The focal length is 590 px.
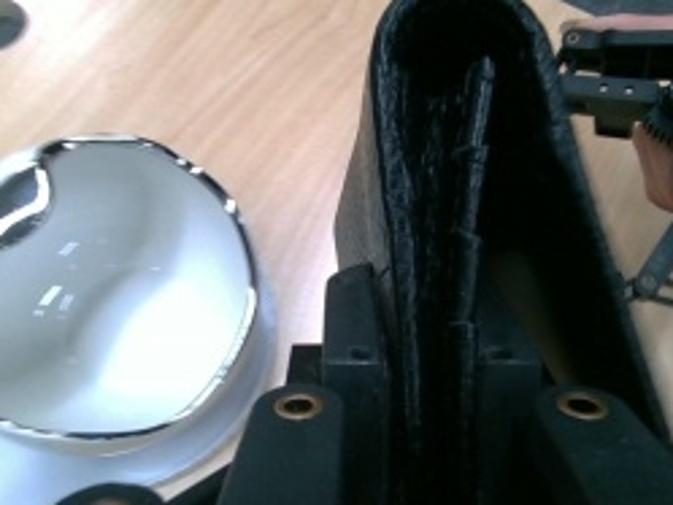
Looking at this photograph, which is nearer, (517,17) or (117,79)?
(517,17)

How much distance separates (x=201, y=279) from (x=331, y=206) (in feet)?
0.311

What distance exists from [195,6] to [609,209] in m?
0.313

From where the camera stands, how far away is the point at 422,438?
3.15 inches

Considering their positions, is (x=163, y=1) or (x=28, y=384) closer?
(x=28, y=384)

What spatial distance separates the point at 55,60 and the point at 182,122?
0.326 ft

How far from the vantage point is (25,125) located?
1.224ft

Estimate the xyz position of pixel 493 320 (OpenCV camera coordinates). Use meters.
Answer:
(0.023, 0.010, 0.085)

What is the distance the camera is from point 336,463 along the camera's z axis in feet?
0.202

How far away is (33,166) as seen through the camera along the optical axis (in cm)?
22.6

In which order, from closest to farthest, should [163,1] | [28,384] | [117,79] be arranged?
[28,384] → [117,79] → [163,1]

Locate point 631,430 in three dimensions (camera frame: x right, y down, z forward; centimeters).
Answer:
(3.3, 2.0, 6.4)

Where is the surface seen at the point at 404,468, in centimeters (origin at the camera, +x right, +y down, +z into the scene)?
(0.9, 3.0, 8.0)

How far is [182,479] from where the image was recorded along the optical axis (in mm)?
287

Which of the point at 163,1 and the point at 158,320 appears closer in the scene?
the point at 158,320

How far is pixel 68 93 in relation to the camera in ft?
1.265

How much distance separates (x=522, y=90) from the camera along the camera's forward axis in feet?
0.308

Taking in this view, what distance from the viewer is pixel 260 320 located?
1.035 feet

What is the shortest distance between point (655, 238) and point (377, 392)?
0.343m

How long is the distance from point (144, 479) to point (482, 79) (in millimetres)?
257

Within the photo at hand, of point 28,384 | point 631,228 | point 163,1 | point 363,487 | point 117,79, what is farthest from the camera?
point 163,1

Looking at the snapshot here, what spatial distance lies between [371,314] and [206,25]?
380 mm

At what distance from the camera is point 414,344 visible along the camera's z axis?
0.082 metres
